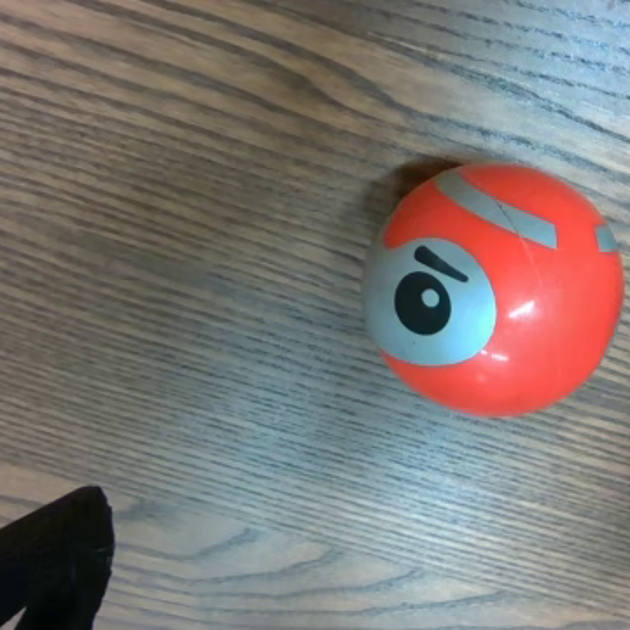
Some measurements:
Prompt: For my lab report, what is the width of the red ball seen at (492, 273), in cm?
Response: It's about 5.3 centimetres across.

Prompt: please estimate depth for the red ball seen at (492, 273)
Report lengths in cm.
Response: Around 10.7 centimetres.

